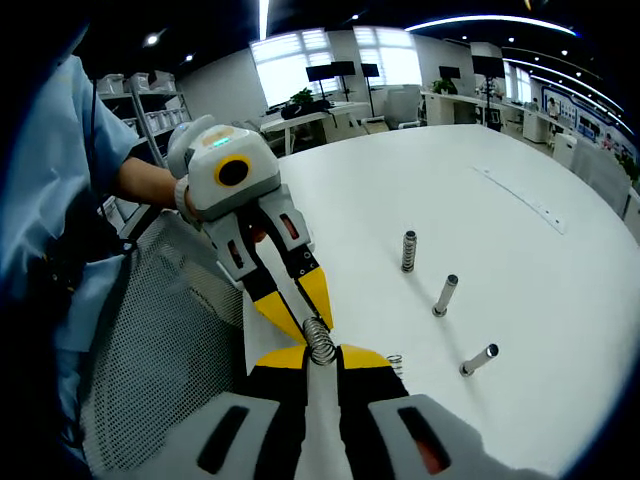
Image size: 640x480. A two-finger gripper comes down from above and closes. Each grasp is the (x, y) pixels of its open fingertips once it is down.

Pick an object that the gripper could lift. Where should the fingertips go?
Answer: [[423, 295], [466, 298]]

